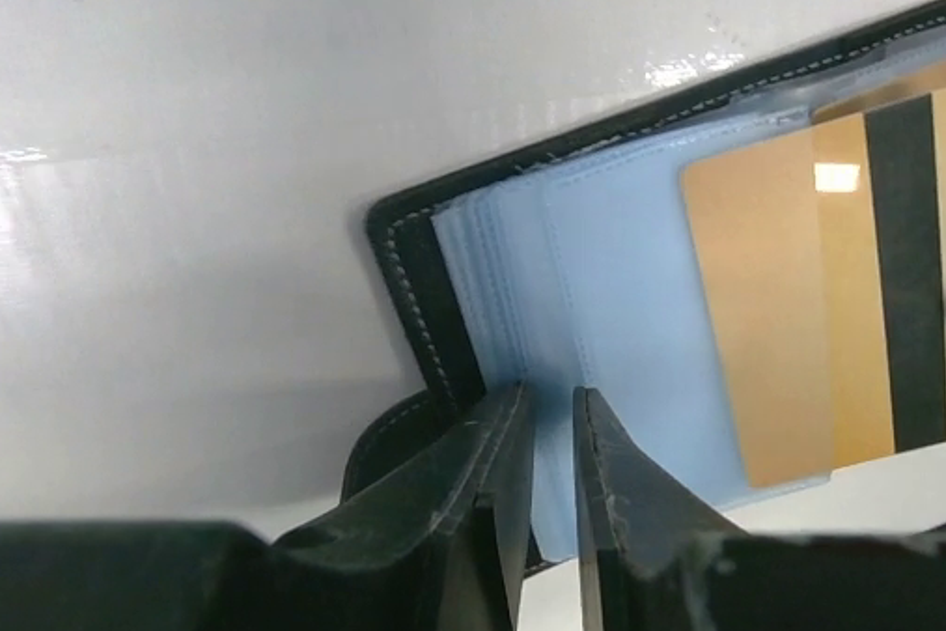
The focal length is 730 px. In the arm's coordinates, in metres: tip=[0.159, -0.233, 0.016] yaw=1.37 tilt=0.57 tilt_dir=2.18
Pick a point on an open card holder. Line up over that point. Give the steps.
Open card holder: at (620, 308)
Going straight down, the gripper lands at: (544, 390)
Gap right in the picture ~ 0.016 m
Gap up in the picture ~ 0.017 m
Picture right, in the arm's axes = (cos(yaw), sin(yaw)) = (cos(1.37), sin(1.37)) = (0.199, 0.980)
Picture up, in the arm's axes = (-sin(yaw), cos(yaw)) = (-0.980, 0.199)
Move = gap right * picture right + gap up * picture up = 0.016 * (0.199, 0.980) + 0.017 * (-0.980, 0.199) = (-0.013, 0.019) m
Goal = tip + move = (0.159, -0.233) + (-0.013, 0.019) = (0.146, -0.214) m
Length of the move = sqrt((-0.013)**2 + 0.019**2) = 0.023 m
Lined up before the move (within 0.02 m)? 0.023 >= 0.02, so no
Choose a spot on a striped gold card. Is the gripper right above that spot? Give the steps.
Striped gold card: at (842, 290)
Going straight down, the gripper lands at: (544, 390)
Gap right in the picture ~ 0.063 m
Gap up in the picture ~ 0.016 m
Picture right, in the arm's axes = (cos(yaw), sin(yaw)) = (cos(1.37), sin(1.37)) = (0.199, 0.980)
Picture up, in the arm's axes = (-sin(yaw), cos(yaw)) = (-0.980, 0.199)
Move = gap right * picture right + gap up * picture up = 0.063 * (0.199, 0.980) + 0.016 * (-0.980, 0.199) = (-0.003, 0.065) m
Goal = tip + move = (0.159, -0.233) + (-0.003, 0.065) = (0.156, -0.168) m
Length of the move = sqrt((-0.003)**2 + 0.065**2) = 0.065 m
Lined up (within 0.02 m)? 0.065 >= 0.02, so no
